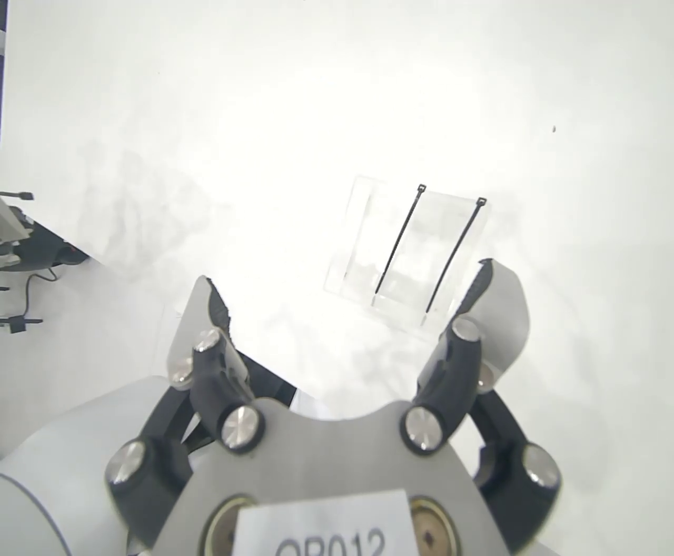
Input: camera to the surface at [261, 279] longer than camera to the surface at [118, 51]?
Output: No
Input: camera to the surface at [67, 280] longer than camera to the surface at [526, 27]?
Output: Yes
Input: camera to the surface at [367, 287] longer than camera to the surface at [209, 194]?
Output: No
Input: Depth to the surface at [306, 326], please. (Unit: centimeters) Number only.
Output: 23.7
